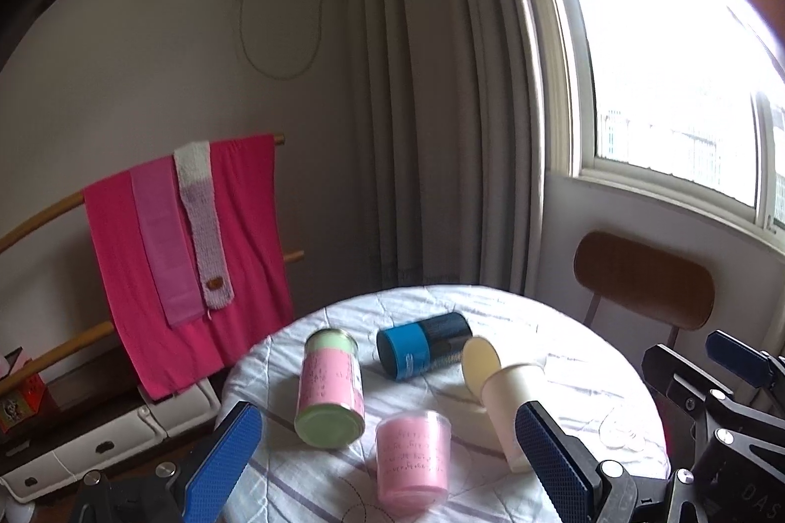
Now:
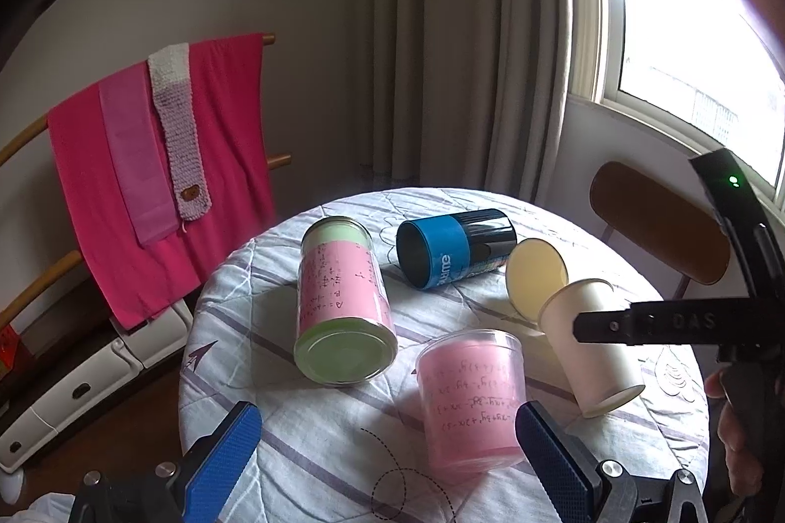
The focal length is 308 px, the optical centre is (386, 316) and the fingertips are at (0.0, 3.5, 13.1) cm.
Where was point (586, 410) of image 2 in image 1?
[513, 467]
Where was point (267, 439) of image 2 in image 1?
[275, 481]
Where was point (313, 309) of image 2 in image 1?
[307, 397]
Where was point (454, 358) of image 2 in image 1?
[394, 428]
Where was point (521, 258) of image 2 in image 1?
[469, 352]
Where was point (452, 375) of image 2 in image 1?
[391, 439]
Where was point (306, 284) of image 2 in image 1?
[304, 379]
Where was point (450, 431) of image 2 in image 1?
[387, 474]
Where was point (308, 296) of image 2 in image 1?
[305, 388]
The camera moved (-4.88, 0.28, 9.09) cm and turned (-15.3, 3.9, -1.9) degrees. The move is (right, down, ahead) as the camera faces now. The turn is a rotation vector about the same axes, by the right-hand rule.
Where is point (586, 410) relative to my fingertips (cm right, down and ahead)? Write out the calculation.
In image 1: (513, 467)
Lens distortion: too large to triangulate
Depth ≈ 17.1 cm
Right of the camera ≈ 13.8 cm
Down from the camera ≈ 6.5 cm
Offset = (right, down, depth) − fingertips = (13.8, 6.5, 17.1) − (0.0, 3.5, 13.1) = (13.8, 3.0, 4.0) cm
Would closing now pinch that exact spot? no
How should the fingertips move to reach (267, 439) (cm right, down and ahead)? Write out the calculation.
In image 1: (275, 481)
Lens distortion: too large to triangulate
Depth ≈ 17.8 cm
Right of the camera ≈ -7.7 cm
Down from the camera ≈ 8.0 cm
Offset = (right, down, depth) − fingertips = (-7.7, 8.0, 17.8) − (0.0, 3.5, 13.1) = (-7.7, 4.5, 4.7) cm
Would closing now pinch that exact spot? no
